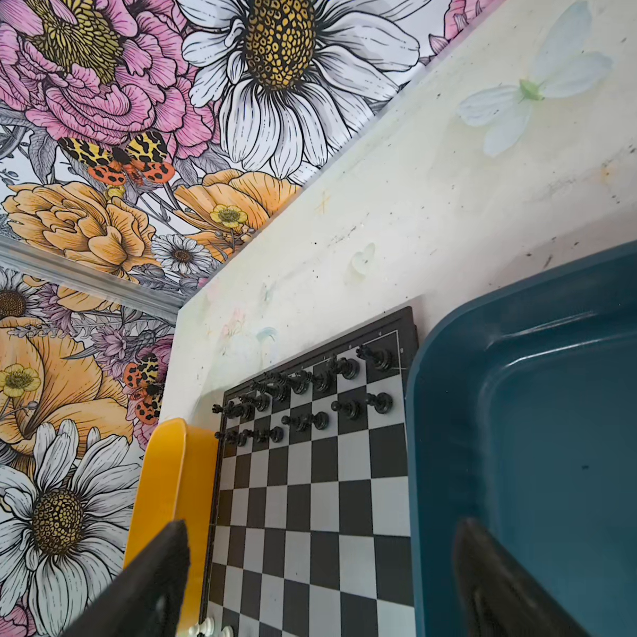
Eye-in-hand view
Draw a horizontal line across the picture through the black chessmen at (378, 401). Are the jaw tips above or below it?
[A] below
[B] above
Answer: [A] below
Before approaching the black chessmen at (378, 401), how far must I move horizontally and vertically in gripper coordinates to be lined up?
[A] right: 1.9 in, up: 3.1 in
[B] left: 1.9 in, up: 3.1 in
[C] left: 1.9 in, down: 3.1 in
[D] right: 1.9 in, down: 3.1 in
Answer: [D] right: 1.9 in, down: 3.1 in
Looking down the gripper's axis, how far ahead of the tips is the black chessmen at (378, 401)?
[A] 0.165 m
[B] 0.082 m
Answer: [A] 0.165 m
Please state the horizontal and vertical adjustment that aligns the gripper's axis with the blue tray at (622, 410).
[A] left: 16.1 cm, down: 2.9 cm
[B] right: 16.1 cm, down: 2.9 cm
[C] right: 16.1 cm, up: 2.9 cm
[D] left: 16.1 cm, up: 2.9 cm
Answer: [B] right: 16.1 cm, down: 2.9 cm
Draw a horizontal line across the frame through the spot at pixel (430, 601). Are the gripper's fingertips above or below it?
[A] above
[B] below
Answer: [A] above
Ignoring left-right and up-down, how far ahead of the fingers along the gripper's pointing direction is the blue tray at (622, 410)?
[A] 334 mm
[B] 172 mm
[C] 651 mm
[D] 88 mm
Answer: [D] 88 mm
